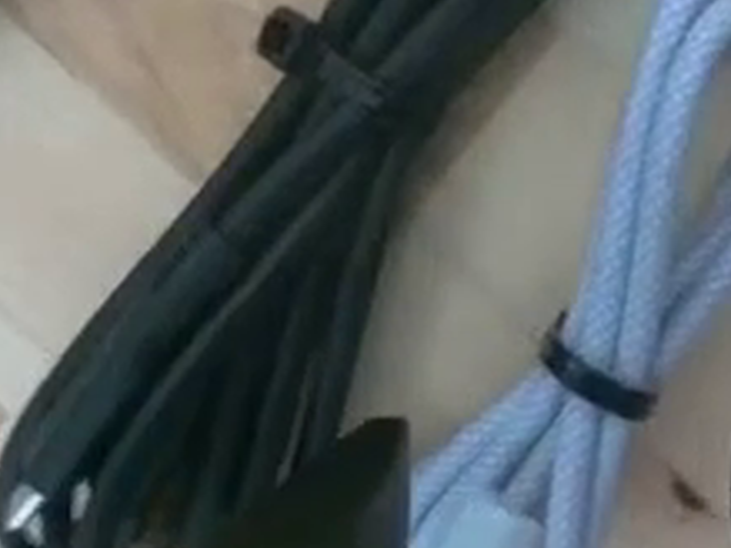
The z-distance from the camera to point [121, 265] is 15.1 centimetres.
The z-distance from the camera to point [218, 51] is 14.2 centimetres.
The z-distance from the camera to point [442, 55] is 11.9 centimetres.
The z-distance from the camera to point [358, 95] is 11.9 centimetres.
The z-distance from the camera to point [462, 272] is 13.7 centimetres.
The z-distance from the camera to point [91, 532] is 13.2 centimetres.
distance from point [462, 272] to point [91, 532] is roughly 5.4 centimetres
